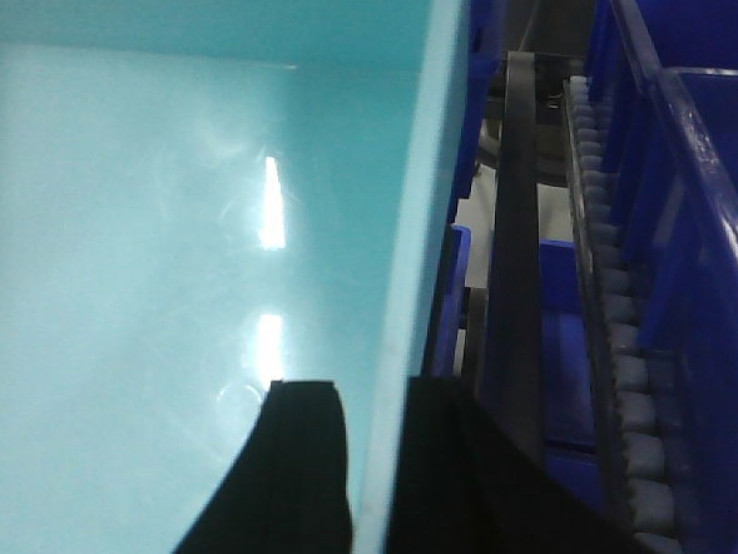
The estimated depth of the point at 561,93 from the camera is 0.92 metres.
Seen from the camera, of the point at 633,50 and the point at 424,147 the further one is the point at 633,50.
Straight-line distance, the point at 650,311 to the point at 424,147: 0.36 metres.
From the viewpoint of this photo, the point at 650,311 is 0.45 metres away.
